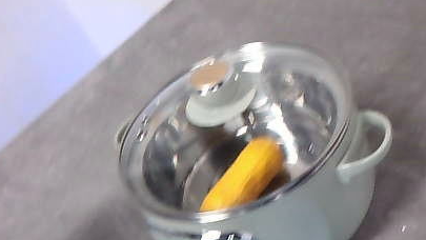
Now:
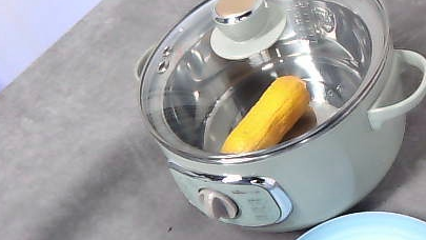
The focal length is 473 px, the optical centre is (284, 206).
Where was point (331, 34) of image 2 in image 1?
[300, 99]
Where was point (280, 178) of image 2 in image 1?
[257, 233]
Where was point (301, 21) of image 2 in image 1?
[270, 90]
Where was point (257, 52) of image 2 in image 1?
[231, 118]
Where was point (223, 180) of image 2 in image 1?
[202, 238]
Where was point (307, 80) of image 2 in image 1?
[280, 142]
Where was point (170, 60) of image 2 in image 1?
[149, 129]
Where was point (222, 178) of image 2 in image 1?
[201, 236]
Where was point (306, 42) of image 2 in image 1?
[277, 108]
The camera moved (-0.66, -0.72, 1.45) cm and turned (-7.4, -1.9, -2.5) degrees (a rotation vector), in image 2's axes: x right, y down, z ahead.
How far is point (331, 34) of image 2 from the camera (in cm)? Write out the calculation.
Same point in image 1: (300, 99)
Lens distortion: small
Corrected for the turn = (300, 99) rotated by (7.4, 1.9, 2.5) degrees = (323, 33)
Disparity in x = 323 - 331 = -8 px, too small to triangulate
Depth: about 48.3 cm
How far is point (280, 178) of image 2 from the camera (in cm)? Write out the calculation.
Same point in image 1: (257, 233)
Lens distortion: small
Corrected for the turn = (257, 233) rotated by (7.4, 1.9, 2.5) degrees = (273, 171)
Disparity in x = 273 - 280 = -7 px, too small to triangulate
Depth: about 39.5 cm
